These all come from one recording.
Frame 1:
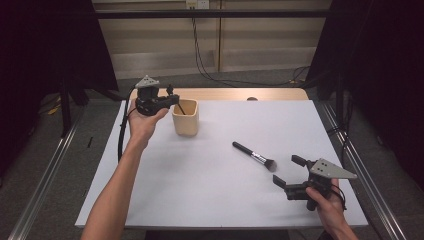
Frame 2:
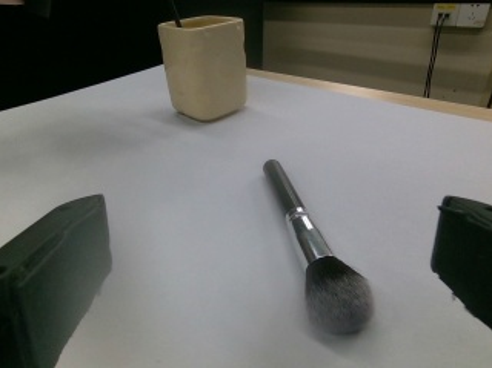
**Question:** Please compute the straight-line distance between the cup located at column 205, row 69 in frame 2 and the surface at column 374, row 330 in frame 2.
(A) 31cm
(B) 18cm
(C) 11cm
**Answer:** (A) 31cm

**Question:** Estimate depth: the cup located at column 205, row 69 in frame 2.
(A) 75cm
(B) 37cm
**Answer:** (B) 37cm

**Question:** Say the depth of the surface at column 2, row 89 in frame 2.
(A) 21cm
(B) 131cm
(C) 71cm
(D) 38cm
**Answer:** (C) 71cm

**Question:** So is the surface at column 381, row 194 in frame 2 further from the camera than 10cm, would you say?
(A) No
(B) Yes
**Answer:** (B) Yes

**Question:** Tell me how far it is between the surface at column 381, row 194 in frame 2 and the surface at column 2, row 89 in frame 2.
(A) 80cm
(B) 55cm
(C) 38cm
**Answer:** (A) 80cm

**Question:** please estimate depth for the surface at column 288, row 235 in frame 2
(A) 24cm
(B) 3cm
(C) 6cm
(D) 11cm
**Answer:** (A) 24cm

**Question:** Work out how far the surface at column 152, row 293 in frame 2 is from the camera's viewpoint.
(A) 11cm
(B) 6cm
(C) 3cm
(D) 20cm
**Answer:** (D) 20cm

